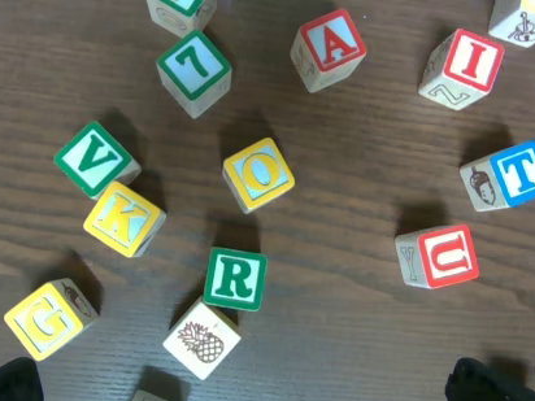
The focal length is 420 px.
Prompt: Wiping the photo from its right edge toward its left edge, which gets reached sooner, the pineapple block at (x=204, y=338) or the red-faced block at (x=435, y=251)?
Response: The red-faced block

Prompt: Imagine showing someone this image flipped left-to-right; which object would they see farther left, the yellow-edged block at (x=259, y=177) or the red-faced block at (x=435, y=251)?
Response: The red-faced block

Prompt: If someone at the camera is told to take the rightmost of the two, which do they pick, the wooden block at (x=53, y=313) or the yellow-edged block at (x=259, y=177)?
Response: The yellow-edged block

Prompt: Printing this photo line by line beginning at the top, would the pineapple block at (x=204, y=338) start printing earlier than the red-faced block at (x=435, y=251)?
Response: No

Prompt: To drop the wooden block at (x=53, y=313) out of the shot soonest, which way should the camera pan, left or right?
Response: Right

